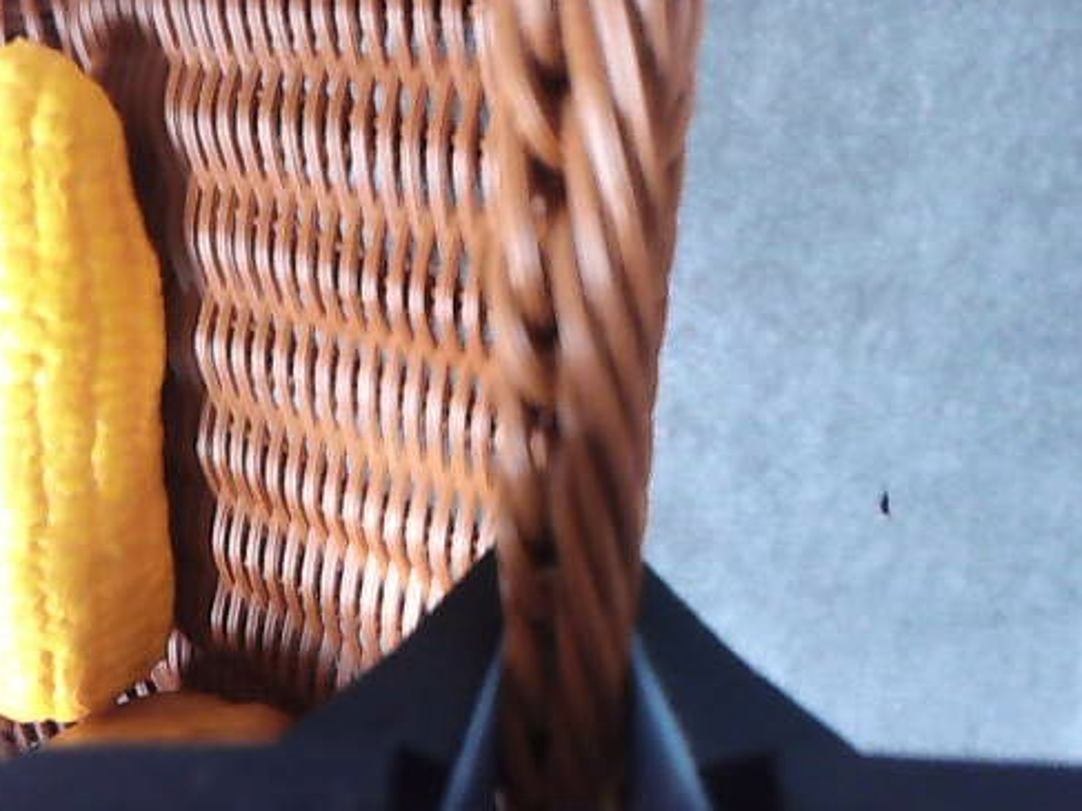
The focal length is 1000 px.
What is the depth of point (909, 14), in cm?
23.9
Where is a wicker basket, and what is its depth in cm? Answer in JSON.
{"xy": [392, 61], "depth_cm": 15.3}
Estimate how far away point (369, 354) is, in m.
0.164
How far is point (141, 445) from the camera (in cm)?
18.5
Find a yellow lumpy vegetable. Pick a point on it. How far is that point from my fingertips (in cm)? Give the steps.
Where the fingertips would meet: at (569, 556), depth ≈ 13.4 cm
Yellow lumpy vegetable: at (32, 283), depth ≈ 16.7 cm
Forward = object depth - fingertip depth = 16.7 - 13.4 = 3.3 cm
Right of the fingertips ≈ -8.9 cm
Down from the fingertips ≈ -3.9 cm
Distance = √(forward² + right² + down²) = √(3.3² + (-8.9)² + (-3.9)²) = 10.3 cm
